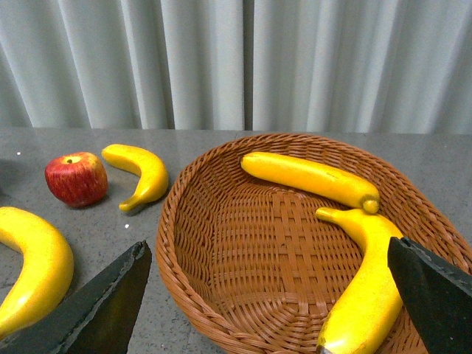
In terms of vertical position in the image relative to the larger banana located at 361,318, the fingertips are further up.
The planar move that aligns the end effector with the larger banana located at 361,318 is 76 millimetres to the right and 108 millimetres down.
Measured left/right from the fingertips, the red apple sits 206 millimetres to the left.
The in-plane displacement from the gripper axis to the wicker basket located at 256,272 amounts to 11 millimetres to the right and 147 millimetres down.
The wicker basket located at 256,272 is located 192 millimetres from the end effector's fingertips.
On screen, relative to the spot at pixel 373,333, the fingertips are higher.
